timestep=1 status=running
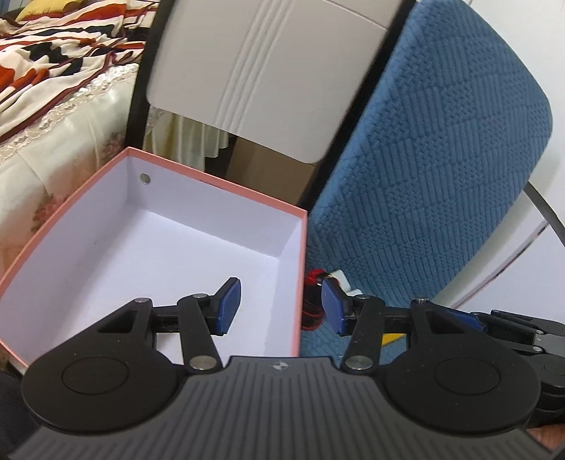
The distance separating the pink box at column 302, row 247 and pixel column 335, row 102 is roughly 8.0 inches.
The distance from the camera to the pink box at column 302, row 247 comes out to 13.8 inches.
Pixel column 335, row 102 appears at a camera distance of 13.2 inches.
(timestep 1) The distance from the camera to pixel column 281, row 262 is 17.8 inches.
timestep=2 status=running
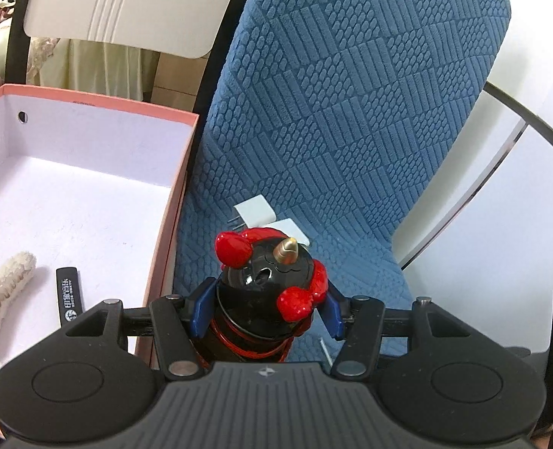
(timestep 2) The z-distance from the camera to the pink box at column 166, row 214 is 7.5 inches.
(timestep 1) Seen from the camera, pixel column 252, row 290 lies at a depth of 16.1 inches.
